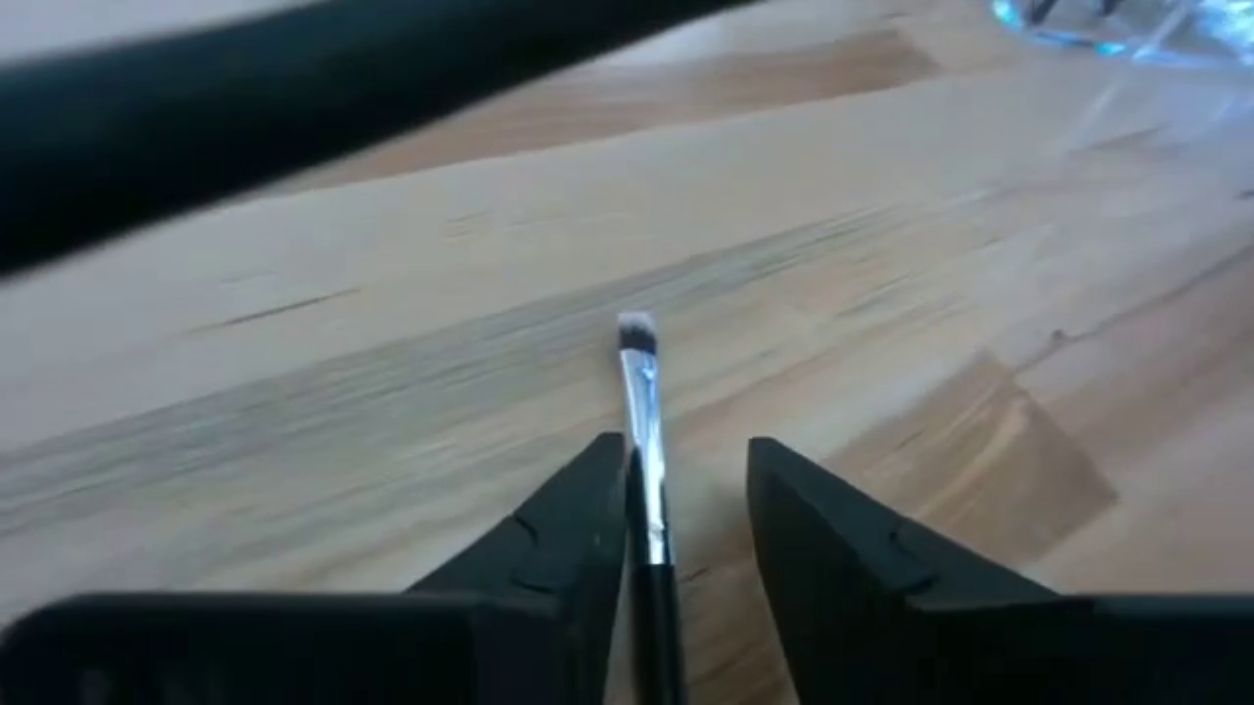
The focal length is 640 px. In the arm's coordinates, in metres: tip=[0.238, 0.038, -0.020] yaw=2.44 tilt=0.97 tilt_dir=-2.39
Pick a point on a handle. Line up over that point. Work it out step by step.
Handle: pixel (657, 637)
Where the gripper would land: (689, 469)
Error right in the picture ~ -0.007 m
Error up in the picture ~ -0.028 m
Picture right, in the arm's axes = (cos(yaw), sin(yaw)) = (cos(2.44), sin(2.44)) = (-0.764, 0.645)
Picture up, in the arm's axes = (-sin(yaw), cos(yaw)) = (-0.645, -0.764)
Move = error right * picture right + error up * picture up = -0.007 * (-0.764, 0.645) + (-0.028) * (-0.645, -0.764) = (0.023, 0.017) m
New position = tip + move = (0.238, 0.038) + (0.023, 0.017) = (0.261, 0.055) m
Length of the move = sqrt(0.023**2 + 0.017**2) = 0.029 m
Lined up to begin with (within 0.02 m)? 0.029 >= 0.02, so no
